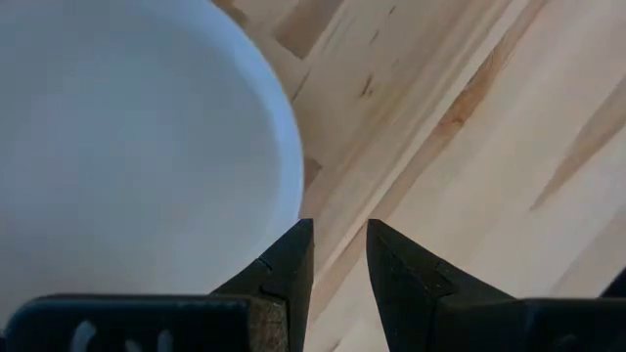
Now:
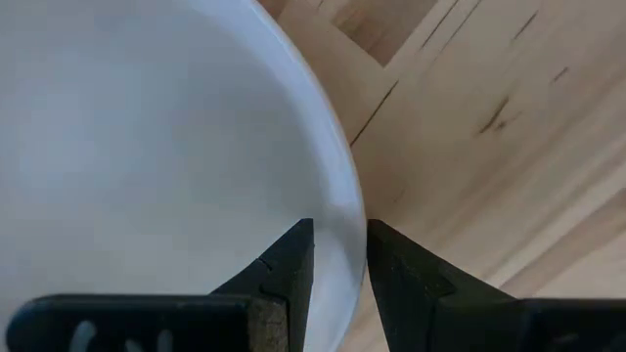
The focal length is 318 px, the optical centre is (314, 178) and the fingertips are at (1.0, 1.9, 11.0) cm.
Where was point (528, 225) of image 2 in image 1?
[394, 151]
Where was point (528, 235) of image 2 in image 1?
[395, 157]
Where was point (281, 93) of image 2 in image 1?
[250, 87]
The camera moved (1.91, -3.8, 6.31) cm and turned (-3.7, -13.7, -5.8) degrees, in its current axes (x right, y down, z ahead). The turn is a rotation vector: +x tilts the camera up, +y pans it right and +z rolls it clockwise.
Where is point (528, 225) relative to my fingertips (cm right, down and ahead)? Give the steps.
Match in image 1: (394, 151)
Lens distortion: small
With the camera's turn undone = (394, 151) rotated by (3.7, 13.7, 5.8) degrees = (486, 140)
Disparity in y = 140 - 225 = -85 px
Pixels from centre = 140 - 178 = -38 px
Depth = (focal length × move down - pixels from centre × move ahead) / disparity = (318 × (-3.8) - (-38) × 6.31) / (-85) = (-1208.4 - (-239.78)) / (-85) = -968.62 / (-85) = 11.4 cm
Right of the camera = (x - centre x) × depth / focal length = (528 - 314) × 11.4 / 318 = 7.7 cm
Down from the camera = (y - centre y) × depth / focal length = (225 - 178) × 11.4 / 318 = 1.7 cm
Offset = (right, down, depth) - fingertips = (7.7, 1.7, 11.4) - (1.0, 1.9, 11.0) = (6.7, -0.2, 0.4) cm
Would closing now pinch that exact spot? no
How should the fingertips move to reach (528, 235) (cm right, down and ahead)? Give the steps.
Match in image 1: (395, 157)
Lens distortion: small
With the camera's turn undone = (395, 157) rotated by (3.7, 13.7, 5.8) degrees = (487, 146)
Disparity in y = 146 - 235 = -89 px
Pixels from centre = 146 - 178 = -32 px
Depth = (focal length × move down - pixels from centre × move ahead) / disparity = (318 × (-3.8) - (-32) × 6.31) / (-89) = (-1208.4 - (-201.92)) / (-89) = -1006.48 / (-89) = 11.3 cm
Right of the camera = (x - centre x) × depth / focal length = (528 - 314) × 11.3 / 318 = 7.6 cm
Down from the camera = (y - centre y) × depth / focal length = (235 - 178) × 11.3 / 318 = 2.0 cm
Offset = (right, down, depth) - fingertips = (7.6, 2.0, 11.3) - (1.0, 1.9, 11.0) = (6.6, 0.1, 0.3) cm
Would closing now pinch that exact spot? no
